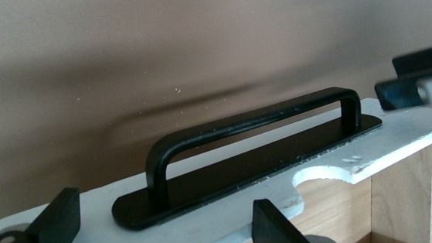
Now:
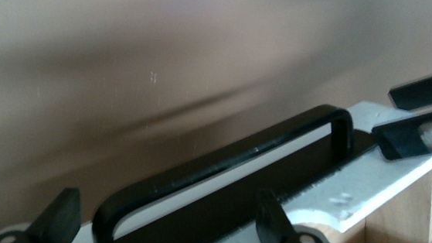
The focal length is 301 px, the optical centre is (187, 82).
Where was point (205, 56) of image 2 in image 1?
[223, 74]
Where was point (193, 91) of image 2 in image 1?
[211, 106]
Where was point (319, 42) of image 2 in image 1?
[325, 64]
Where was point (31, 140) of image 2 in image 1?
[68, 144]
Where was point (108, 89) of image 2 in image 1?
[137, 101]
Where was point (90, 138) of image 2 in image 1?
[118, 145]
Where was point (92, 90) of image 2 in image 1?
[123, 101]
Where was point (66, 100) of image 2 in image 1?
[101, 110]
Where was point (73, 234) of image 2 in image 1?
on the gripper
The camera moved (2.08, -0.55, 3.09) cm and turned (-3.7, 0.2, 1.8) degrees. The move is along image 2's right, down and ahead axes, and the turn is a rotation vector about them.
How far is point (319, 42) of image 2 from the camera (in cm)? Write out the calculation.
In image 1: (325, 64)
Lens distortion: small
Without the rotation = (325, 64) rotated by (3.7, -0.2, -1.8) degrees = (324, 40)
Shift in x = 324 - 319 = 5 px, too small to triangulate
Depth by eye ≈ 39.2 cm
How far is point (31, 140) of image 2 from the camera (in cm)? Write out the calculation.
In image 1: (68, 144)
Lens distortion: small
Without the rotation = (68, 144) rotated by (3.7, -0.2, -1.8) degrees = (70, 128)
Shift in x = 70 - 31 = 39 px
Pixels from centre = 70 - 187 = -117 px
Depth = (focal length · move right - pixels from centre · move ahead) / shift = (301 · 2.08 - (-117) · 3.09) / 39 = (626.08 - (-361.53)) / 39 = 987.61 / 39 = 25.3 cm
